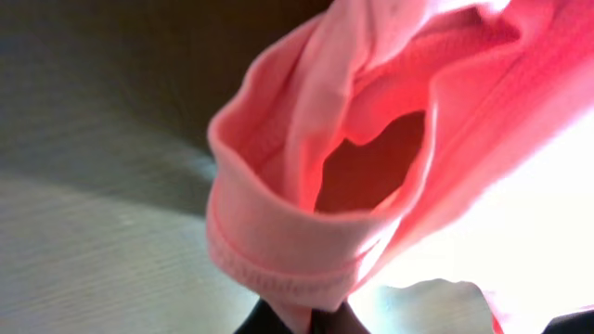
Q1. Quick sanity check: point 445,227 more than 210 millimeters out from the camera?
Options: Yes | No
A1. No

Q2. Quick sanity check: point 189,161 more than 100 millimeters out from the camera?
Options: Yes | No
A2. No

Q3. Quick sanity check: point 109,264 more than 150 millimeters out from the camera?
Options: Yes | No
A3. No

